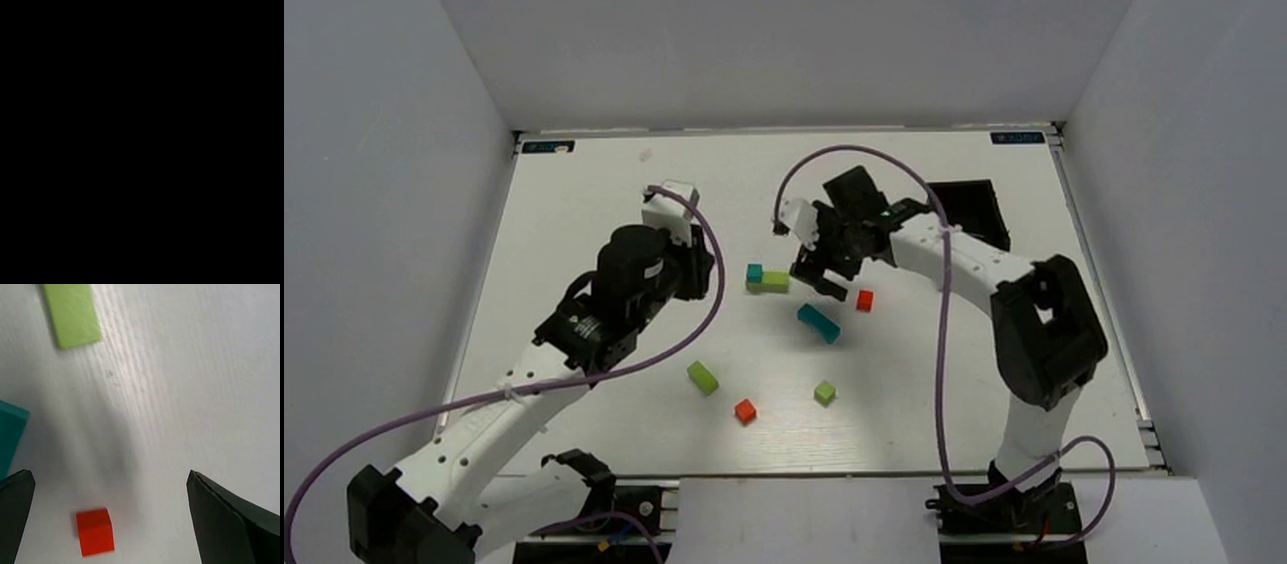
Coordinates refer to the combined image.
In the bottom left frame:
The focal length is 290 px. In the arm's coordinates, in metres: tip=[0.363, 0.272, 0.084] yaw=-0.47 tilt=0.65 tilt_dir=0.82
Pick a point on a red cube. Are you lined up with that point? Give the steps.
Red cube: pixel (94, 532)
Spot straight below the gripper: (94, 444)
Gap right in the image ~ -0.003 m
Gap up in the image ~ -0.062 m
Image right, in the arm's axes = (cos(yaw), sin(yaw)) = (cos(-0.47), sin(-0.47)) = (0.892, -0.453)
Image up, in the arm's axes = (-sin(yaw), cos(yaw)) = (0.453, 0.892)
Move = gap right * image right + gap up * image up = -0.003 * (0.892, -0.453) + (-0.062) * (0.453, 0.892) = (-0.031, -0.054) m
Goal = tip + move = (0.363, 0.272) + (-0.031, -0.054) = (0.332, 0.218) m
Length of the move = sqrt((-0.031)**2 + (-0.054)**2) = 0.062 m
Lined up (within 0.02 m)? 0.062 >= 0.02, so no
